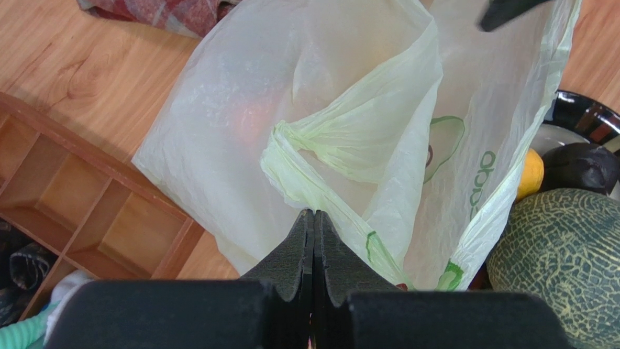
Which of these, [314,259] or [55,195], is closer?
[314,259]

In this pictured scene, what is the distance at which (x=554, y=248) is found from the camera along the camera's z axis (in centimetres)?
22.4

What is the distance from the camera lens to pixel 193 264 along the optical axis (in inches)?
13.80

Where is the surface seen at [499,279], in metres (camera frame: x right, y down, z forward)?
(0.148, 0.082, 0.260)

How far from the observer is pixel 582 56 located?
13.88 inches

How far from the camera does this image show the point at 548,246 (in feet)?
0.744

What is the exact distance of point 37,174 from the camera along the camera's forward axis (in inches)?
13.58

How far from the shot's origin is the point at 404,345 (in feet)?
0.098

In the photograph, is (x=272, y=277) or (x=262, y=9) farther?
(x=262, y=9)

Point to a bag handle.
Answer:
[319,194]

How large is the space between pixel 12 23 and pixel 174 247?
32.9 centimetres

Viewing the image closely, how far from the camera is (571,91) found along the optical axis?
349 millimetres

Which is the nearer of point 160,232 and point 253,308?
point 253,308

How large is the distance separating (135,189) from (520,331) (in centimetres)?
33.4

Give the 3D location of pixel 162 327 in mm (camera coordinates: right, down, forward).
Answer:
(-14, 14, 31)

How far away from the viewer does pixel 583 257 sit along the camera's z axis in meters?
0.214

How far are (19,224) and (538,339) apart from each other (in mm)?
411

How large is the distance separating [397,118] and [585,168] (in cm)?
18.6
